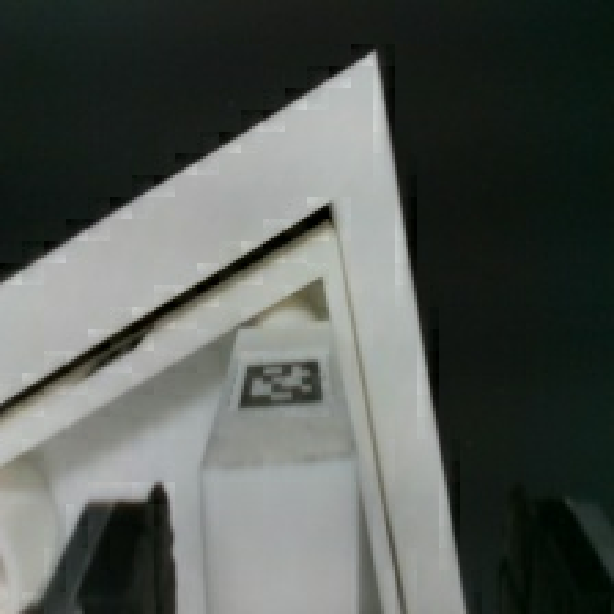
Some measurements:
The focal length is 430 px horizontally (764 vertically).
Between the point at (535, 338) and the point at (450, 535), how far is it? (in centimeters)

The distance of the point at (450, 535) from the point at (535, 338) is about 6 centimeters.

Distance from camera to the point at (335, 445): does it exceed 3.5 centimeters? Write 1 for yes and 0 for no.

1

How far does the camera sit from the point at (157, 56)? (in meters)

The depth of the point at (157, 56) is 0.16 meters.

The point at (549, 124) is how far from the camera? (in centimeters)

From where the picture was taken, the point at (549, 124) is about 16 centimeters away.

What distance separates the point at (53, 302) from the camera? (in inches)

Looking through the camera, the point at (53, 302) is about 5 inches away.

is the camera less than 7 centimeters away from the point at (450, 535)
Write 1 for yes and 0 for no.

0

